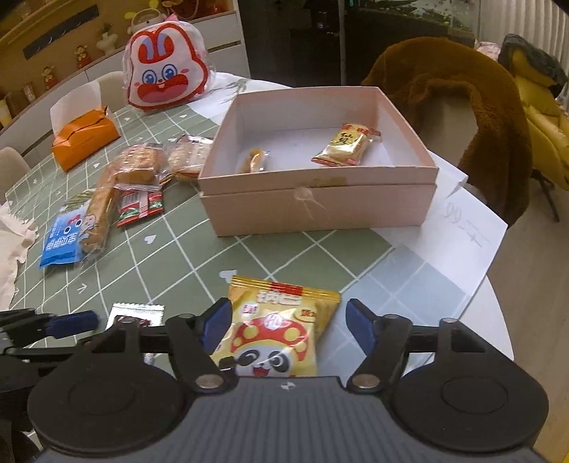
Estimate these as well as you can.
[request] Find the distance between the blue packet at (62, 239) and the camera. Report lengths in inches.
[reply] 10.1
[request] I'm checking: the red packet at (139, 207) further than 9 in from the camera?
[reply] Yes.
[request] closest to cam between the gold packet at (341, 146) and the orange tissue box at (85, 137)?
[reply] gold packet
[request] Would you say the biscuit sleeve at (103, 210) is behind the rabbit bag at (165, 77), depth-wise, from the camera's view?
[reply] No.
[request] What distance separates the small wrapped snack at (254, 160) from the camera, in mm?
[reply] 291
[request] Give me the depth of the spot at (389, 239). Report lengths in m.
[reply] 0.227
